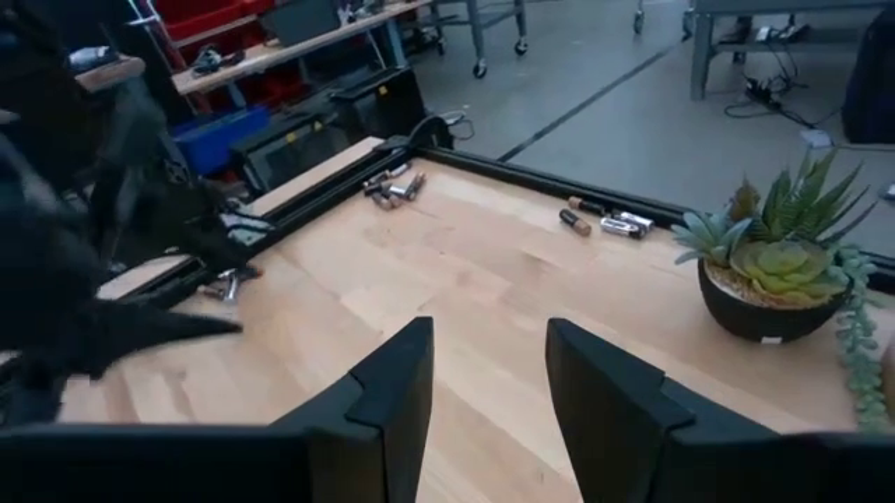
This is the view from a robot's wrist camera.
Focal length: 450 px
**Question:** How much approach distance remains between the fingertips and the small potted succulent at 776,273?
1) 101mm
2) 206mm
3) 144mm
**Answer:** 2

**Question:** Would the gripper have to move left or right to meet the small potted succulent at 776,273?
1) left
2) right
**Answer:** 2

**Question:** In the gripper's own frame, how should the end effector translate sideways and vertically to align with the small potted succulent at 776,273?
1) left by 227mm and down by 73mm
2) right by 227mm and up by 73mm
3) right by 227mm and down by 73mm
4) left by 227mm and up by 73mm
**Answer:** 3

